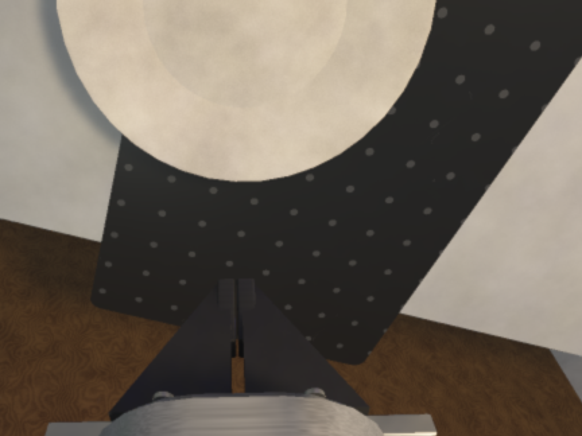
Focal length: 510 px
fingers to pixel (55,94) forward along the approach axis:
0.216 metres
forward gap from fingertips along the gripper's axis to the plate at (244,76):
0.207 metres
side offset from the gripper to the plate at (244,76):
0.009 metres right
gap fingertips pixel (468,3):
0.257 metres
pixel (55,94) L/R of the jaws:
Left
